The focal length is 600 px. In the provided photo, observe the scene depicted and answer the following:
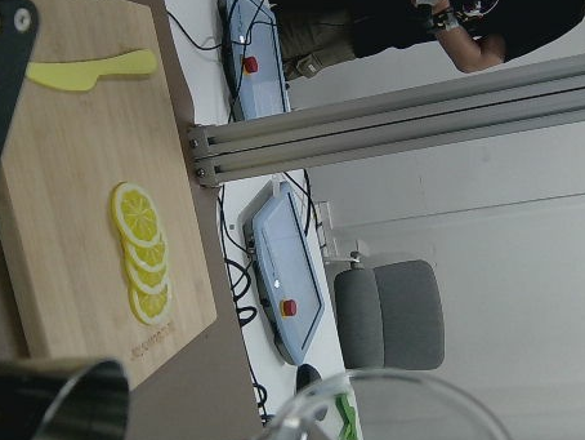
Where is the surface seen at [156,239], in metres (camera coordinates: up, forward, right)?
(-0.017, 0.531, -0.119)

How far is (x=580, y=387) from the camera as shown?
2527 mm

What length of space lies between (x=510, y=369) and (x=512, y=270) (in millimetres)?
459

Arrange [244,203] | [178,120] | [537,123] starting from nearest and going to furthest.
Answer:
[537,123] → [178,120] → [244,203]

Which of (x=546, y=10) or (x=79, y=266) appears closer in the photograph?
(x=79, y=266)

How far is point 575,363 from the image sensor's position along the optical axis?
251.0 cm

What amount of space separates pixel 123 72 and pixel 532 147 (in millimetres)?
2147

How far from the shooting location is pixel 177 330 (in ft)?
1.858

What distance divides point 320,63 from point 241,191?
0.764 m

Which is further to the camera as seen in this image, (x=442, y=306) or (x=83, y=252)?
(x=442, y=306)

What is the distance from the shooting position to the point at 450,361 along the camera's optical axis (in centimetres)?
269.3

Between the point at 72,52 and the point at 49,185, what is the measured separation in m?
0.115

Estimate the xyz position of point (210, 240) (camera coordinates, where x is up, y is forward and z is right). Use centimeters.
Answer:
(-2.3, 67.2, -9.1)

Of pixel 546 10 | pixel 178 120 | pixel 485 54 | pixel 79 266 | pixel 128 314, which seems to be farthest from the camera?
pixel 485 54

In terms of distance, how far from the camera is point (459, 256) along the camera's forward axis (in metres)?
2.560

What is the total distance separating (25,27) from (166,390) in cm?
47.9

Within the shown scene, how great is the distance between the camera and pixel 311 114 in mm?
613

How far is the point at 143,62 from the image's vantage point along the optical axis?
55.8 cm

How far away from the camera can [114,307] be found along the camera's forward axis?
485 mm

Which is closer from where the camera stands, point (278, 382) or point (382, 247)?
point (278, 382)

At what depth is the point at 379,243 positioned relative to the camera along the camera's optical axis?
2657mm

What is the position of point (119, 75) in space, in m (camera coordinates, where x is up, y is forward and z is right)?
(0.128, 0.531, -0.153)

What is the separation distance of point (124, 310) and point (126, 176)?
11.5 cm
